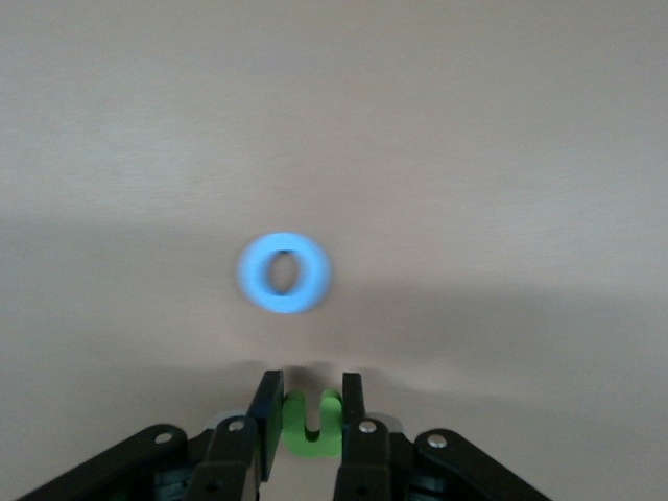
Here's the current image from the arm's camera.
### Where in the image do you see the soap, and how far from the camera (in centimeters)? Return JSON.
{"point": null, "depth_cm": null}

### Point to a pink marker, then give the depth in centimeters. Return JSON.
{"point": null, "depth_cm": null}

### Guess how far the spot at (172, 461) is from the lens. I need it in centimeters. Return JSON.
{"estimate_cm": 10.6}

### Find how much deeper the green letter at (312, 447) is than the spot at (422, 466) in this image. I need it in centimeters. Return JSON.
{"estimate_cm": 4.5}

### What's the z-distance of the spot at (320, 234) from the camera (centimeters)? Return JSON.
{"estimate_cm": 16.4}

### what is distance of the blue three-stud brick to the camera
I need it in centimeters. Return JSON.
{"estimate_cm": null}

